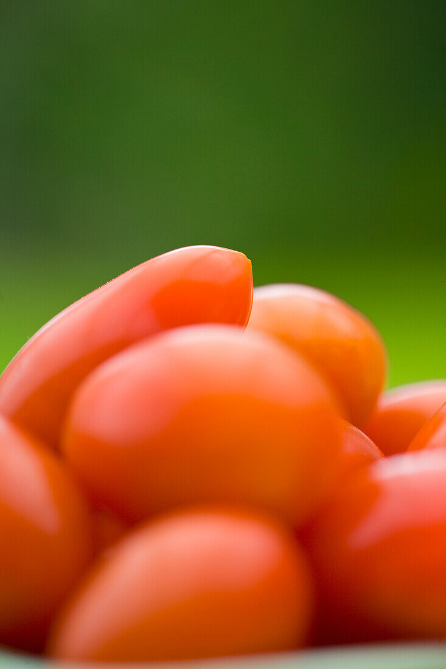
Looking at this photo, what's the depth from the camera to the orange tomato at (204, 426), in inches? Approx. 5.5 in
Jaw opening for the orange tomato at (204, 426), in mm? Approx. 21 mm
